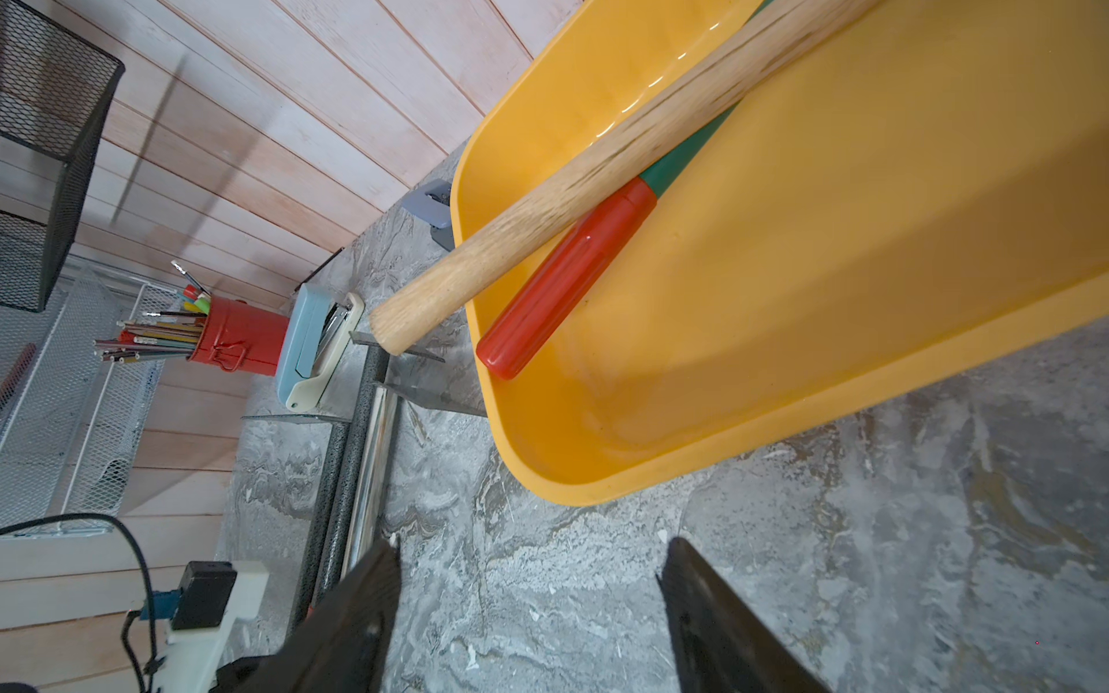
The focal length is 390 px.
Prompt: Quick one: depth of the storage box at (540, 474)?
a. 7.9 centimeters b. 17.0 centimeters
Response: b

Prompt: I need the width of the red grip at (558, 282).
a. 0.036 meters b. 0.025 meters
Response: b

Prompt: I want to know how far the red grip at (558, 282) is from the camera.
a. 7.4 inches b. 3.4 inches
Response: a

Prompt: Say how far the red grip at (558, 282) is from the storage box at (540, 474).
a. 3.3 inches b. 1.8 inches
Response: a

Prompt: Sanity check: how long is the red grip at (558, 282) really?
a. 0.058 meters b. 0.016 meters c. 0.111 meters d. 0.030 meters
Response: c

